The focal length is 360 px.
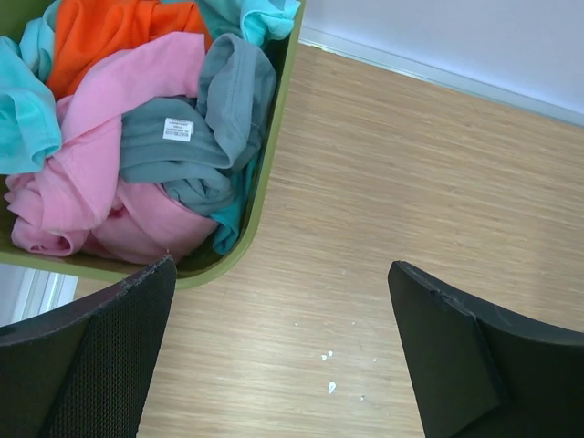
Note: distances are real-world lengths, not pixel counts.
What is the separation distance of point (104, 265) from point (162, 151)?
120 millimetres

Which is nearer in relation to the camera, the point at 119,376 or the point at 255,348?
the point at 119,376

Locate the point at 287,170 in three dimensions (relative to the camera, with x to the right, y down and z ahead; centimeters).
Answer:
(-0.7, -7.1, 50.3)

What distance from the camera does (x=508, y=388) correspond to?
0.071 metres

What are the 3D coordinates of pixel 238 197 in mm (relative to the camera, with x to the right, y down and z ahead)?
(-61, -26, 402)

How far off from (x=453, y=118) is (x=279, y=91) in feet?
1.175

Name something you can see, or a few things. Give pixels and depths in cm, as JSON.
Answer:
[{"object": "small white label", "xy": [178, 130], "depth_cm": 32.3}, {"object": "orange-red shirt", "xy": [109, 31], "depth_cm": 34.3}, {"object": "turquoise shirt", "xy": [27, 109], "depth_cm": 27.9}, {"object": "slate-blue shirt", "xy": [214, 109], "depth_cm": 31.7}, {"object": "pink shirt", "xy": [100, 155], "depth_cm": 30.5}]

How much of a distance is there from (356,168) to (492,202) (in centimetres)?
23.0

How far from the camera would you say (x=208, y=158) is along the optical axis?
0.329 meters

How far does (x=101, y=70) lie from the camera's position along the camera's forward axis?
310 millimetres

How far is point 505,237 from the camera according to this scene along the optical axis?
559 mm

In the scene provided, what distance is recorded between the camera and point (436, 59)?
0.560 m

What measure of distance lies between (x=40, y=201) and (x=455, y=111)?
569 mm

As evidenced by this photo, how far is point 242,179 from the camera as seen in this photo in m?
0.407

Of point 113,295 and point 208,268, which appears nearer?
point 113,295

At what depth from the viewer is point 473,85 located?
0.580 m

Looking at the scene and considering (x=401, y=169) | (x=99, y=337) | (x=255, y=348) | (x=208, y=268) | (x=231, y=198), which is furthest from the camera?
(x=401, y=169)

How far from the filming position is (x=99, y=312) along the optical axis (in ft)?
0.290
